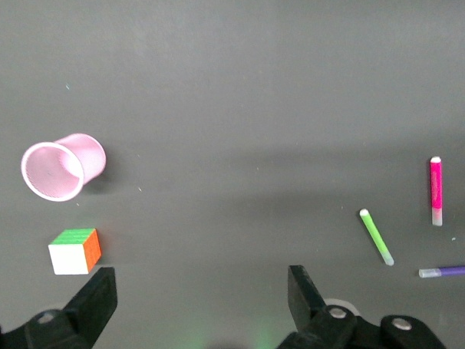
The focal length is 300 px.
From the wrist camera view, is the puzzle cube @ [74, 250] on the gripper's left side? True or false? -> true
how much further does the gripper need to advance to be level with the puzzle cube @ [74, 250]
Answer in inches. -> roughly 13.6 inches
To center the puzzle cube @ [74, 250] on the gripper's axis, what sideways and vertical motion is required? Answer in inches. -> left by 9.8 inches; down by 4.1 inches
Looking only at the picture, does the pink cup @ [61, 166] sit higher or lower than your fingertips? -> higher
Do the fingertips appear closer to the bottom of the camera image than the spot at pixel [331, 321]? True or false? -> false
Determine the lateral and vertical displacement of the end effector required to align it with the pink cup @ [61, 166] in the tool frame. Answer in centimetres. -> left by 26.9 centimetres; up by 4.4 centimetres
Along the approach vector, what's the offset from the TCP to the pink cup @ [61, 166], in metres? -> roughly 0.355 metres
